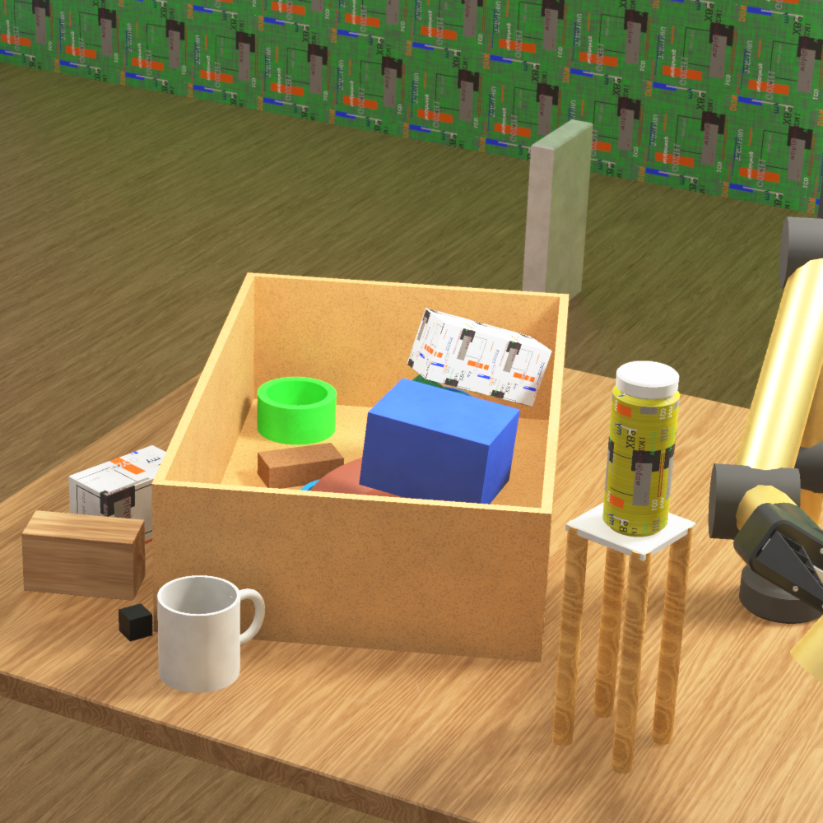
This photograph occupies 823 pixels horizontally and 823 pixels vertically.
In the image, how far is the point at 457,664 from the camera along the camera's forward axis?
2257 mm

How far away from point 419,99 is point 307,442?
136.53 inches

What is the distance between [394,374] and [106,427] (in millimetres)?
1652

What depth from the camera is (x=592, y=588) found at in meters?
2.412

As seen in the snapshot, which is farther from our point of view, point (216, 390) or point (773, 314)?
point (773, 314)

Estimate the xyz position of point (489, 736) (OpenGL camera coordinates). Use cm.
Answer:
(7.5, -31.2, -213.7)

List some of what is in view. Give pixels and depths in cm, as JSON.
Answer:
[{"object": "cube", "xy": [135, 622], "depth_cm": 226.8}]

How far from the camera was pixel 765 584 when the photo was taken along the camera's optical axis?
7.747 feet

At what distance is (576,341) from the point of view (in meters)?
4.827

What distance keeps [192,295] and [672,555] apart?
3.053m

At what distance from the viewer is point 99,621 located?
2.309 meters

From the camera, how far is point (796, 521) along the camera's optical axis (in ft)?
6.393

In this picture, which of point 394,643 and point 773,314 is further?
point 773,314

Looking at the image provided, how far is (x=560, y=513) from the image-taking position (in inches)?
101.25

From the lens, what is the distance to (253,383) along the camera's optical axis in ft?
9.225

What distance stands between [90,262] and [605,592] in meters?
3.221

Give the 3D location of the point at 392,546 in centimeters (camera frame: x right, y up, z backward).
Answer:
(-1.9, -13.5, -222.7)

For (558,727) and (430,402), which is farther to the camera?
(430,402)
